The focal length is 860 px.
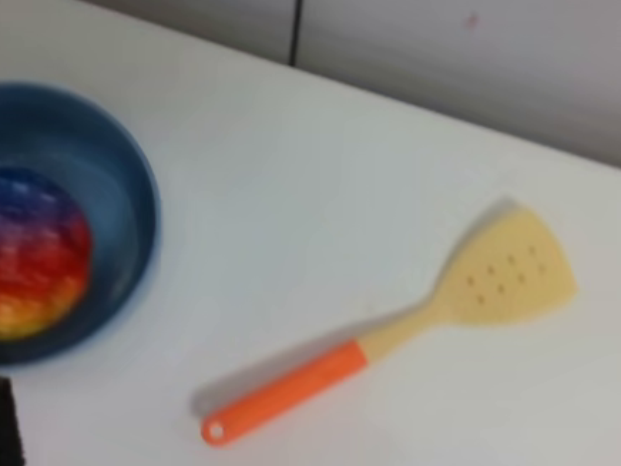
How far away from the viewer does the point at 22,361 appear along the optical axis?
348mm

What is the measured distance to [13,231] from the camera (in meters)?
0.349

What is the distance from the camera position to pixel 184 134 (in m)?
0.402

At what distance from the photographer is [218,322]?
1.269 feet

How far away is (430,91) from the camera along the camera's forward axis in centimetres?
45.1

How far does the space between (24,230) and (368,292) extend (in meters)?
0.151

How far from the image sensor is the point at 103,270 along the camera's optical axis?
1.244ft

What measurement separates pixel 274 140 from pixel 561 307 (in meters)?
0.157

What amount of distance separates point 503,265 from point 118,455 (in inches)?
7.53

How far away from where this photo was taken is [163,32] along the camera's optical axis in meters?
0.411

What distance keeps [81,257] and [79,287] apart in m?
0.012

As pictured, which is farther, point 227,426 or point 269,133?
point 269,133

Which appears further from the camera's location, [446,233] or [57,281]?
[446,233]

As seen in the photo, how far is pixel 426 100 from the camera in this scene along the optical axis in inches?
18.15

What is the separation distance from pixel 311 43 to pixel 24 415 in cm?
22.0

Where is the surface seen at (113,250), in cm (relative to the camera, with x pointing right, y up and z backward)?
(-8.7, -0.7, -38.2)

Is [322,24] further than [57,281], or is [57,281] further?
[322,24]

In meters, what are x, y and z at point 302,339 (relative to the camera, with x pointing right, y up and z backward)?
(-0.004, -0.048, -0.388)

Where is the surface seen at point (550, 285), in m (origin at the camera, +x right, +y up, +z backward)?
(0.113, -0.025, -0.401)

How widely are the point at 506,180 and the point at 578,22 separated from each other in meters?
0.084

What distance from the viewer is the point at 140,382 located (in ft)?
1.246
